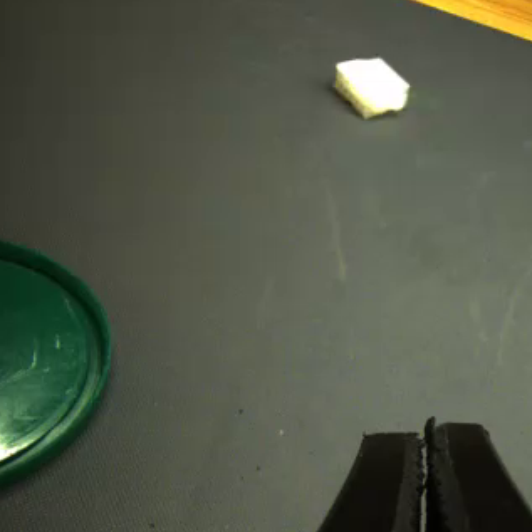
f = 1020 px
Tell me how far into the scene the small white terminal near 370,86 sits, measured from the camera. 0.378 m.
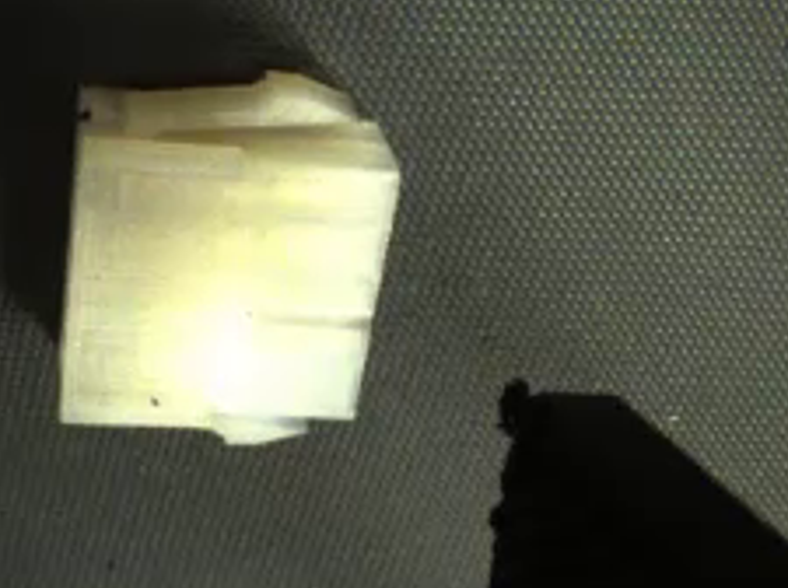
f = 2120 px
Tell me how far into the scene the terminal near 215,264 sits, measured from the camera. 0.157 m.
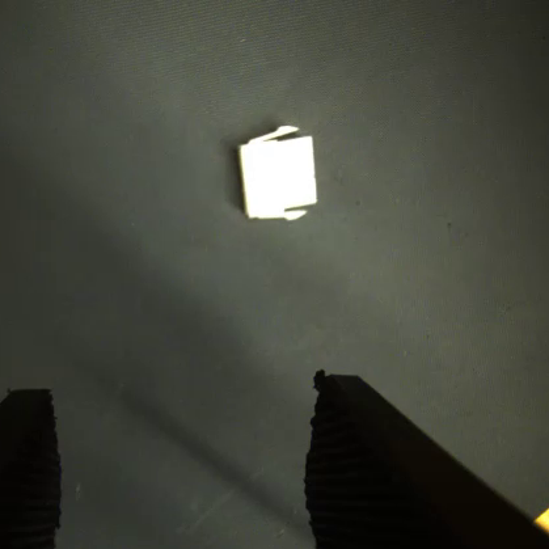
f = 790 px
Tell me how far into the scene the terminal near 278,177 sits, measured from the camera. 0.255 m.
